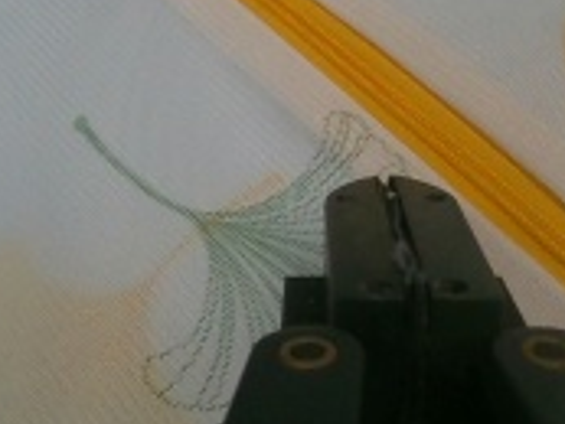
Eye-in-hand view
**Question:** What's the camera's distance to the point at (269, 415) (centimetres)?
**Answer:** approx. 6.2 cm

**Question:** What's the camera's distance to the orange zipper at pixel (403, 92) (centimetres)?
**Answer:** approx. 12.3 cm

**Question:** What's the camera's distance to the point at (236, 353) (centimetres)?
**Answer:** approx. 11.0 cm

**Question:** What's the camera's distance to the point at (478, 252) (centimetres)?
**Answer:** approx. 8.2 cm

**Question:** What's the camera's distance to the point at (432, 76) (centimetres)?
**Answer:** approx. 12.3 cm

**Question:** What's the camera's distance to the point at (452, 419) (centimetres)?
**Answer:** approx. 7.4 cm

